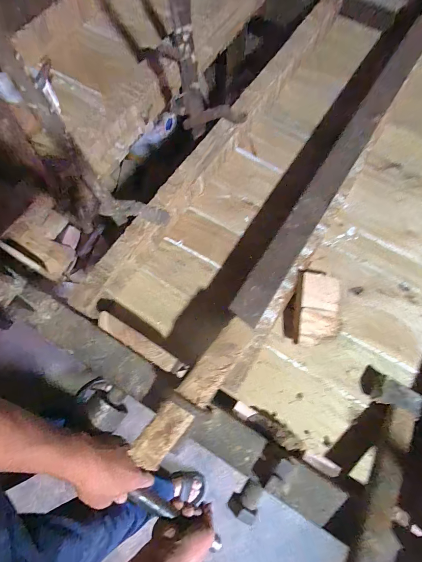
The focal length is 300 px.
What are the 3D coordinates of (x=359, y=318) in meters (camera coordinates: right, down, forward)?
(0.261, 0.067, 0.502)

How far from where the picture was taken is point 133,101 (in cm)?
68.4

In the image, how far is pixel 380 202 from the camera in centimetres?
58.9

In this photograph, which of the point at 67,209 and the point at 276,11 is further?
the point at 276,11

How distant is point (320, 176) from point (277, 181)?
0.127m

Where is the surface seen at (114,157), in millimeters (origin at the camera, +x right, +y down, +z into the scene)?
(-202, -259, 656)

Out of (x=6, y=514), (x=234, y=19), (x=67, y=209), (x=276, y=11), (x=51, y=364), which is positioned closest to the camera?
(x=6, y=514)

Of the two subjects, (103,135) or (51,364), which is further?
(51,364)

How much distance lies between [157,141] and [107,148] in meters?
0.763

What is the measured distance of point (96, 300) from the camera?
47.8cm

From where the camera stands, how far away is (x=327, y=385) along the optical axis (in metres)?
0.465

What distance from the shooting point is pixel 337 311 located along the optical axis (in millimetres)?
474

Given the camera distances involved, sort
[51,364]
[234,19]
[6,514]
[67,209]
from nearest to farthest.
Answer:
[6,514] → [67,209] → [234,19] → [51,364]

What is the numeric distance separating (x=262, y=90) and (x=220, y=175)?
201 mm

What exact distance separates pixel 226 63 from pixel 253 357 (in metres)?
1.073

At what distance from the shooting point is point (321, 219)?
20.17 inches

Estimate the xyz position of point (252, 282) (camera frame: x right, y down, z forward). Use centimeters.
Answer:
(6.4, 0.4, 44.1)

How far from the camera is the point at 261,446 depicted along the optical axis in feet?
1.281

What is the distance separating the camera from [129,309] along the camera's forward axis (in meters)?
0.508

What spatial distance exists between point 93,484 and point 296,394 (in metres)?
0.312

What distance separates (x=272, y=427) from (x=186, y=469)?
80.8cm

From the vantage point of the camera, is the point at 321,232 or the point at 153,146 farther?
the point at 153,146

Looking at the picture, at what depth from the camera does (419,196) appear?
23.30 inches
